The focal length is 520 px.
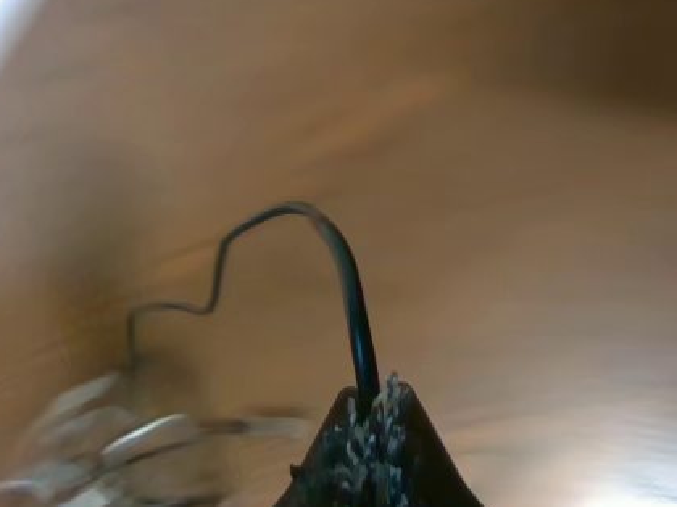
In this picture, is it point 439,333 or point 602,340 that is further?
point 439,333

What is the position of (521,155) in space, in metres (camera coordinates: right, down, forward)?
(0.088, -0.047, 0.247)

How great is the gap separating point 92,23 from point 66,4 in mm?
43

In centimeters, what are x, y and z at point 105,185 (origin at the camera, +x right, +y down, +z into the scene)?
(-18.9, -5.5, 43.3)

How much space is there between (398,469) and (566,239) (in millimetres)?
199

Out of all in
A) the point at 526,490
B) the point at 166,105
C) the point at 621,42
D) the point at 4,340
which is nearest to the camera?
the point at 621,42

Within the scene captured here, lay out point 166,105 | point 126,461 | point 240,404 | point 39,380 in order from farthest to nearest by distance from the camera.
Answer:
point 39,380 > point 126,461 > point 166,105 > point 240,404

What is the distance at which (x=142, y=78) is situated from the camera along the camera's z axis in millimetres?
403

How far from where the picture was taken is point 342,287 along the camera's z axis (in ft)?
1.00

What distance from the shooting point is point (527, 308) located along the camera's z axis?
0.811 ft

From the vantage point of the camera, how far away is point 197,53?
0.37 m

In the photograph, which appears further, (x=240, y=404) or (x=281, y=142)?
(x=240, y=404)

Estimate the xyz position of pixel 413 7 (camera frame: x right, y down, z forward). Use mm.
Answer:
(40, -132, 277)

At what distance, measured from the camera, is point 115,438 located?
0.44 metres

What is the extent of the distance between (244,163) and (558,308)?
8.44 inches

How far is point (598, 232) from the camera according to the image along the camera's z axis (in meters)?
0.23

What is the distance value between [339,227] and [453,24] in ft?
0.41

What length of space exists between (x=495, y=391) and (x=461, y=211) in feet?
0.30

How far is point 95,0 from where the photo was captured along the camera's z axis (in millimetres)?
431

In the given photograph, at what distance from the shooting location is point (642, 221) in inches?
8.61

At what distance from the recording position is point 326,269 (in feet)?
1.03

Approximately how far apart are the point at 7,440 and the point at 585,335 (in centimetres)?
56.0

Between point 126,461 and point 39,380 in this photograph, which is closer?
point 126,461
